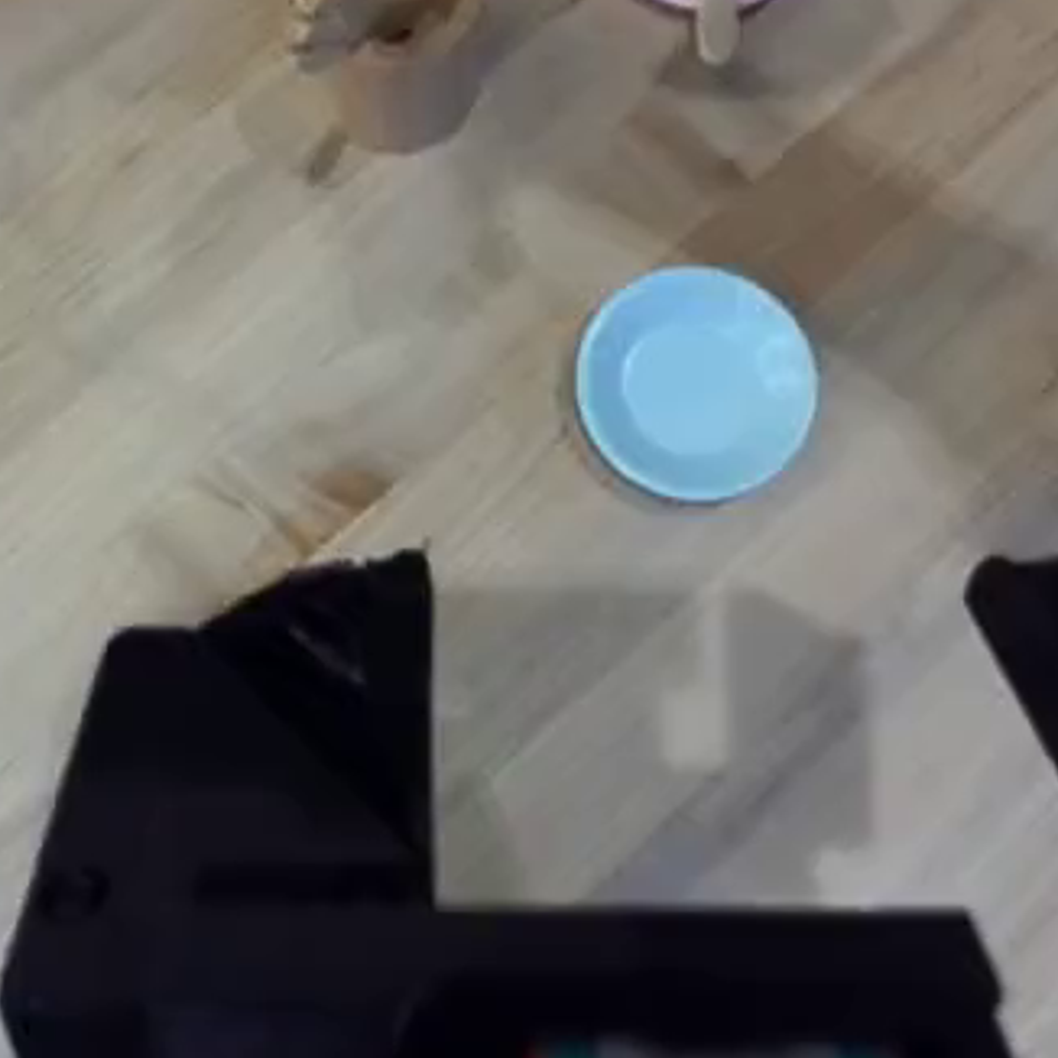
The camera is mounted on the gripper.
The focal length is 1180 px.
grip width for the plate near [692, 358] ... 3.1 in
